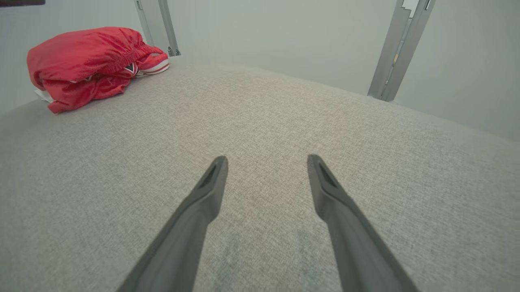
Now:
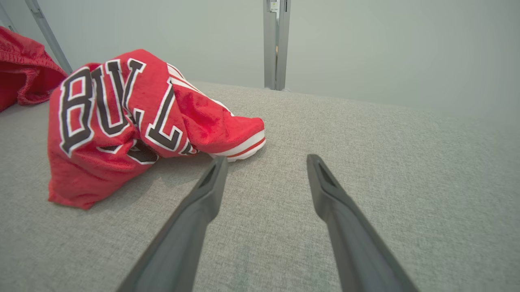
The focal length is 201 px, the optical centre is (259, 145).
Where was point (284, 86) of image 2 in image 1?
[394, 98]
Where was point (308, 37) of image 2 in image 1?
[449, 45]
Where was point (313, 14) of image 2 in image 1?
[465, 17]
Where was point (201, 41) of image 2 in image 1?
[308, 34]
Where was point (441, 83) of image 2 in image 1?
out of view
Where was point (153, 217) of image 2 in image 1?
[283, 273]
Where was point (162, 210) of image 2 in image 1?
[294, 265]
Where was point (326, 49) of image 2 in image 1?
[470, 64]
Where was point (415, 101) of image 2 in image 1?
out of view
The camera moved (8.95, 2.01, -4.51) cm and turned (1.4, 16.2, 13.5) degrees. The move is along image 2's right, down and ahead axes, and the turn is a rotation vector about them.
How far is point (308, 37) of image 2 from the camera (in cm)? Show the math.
In image 1: (449, 45)
Lens distortion: too large to triangulate
Estimated depth ≈ 58.6 cm
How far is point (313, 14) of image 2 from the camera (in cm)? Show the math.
In image 1: (465, 17)
Lens distortion: too large to triangulate
Estimated depth ≈ 54.7 cm
